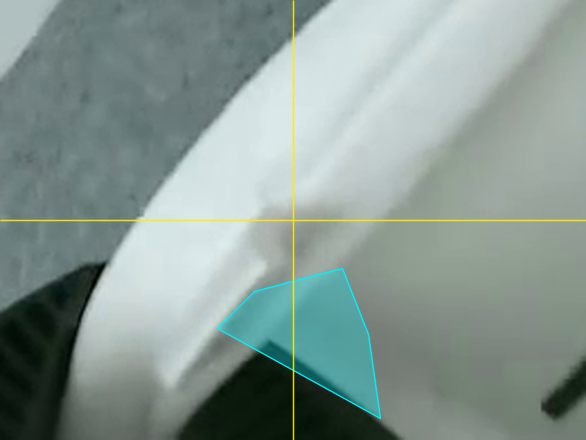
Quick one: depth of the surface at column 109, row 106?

Roughly 378 mm

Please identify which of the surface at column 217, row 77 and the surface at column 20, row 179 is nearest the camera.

The surface at column 217, row 77

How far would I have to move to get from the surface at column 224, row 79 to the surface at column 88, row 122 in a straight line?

Roughly 71 mm

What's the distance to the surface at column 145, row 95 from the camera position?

Roughly 366 mm

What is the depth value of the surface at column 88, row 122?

Roughly 384 mm

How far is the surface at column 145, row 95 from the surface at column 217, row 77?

Roughly 36 mm

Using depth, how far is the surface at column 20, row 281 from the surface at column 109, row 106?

Roughly 75 mm

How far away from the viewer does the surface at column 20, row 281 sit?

Roughly 387 mm

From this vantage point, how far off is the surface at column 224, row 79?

Roughly 341 mm

